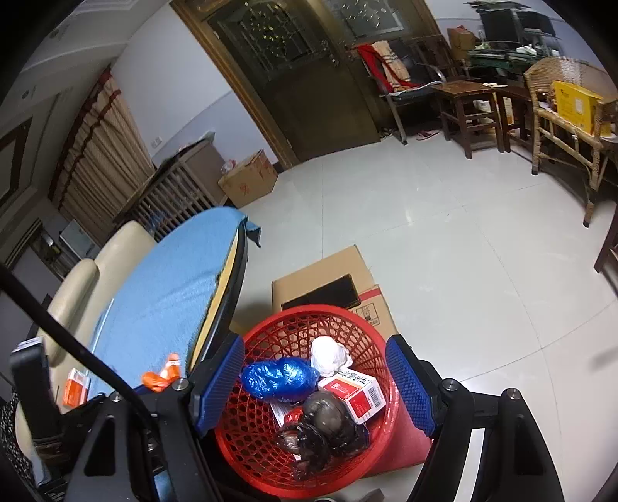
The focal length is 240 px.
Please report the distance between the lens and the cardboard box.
53.7 cm
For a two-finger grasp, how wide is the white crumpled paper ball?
5.4 cm
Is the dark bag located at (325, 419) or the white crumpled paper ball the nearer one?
The dark bag
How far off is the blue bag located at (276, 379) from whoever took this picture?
29.5 cm
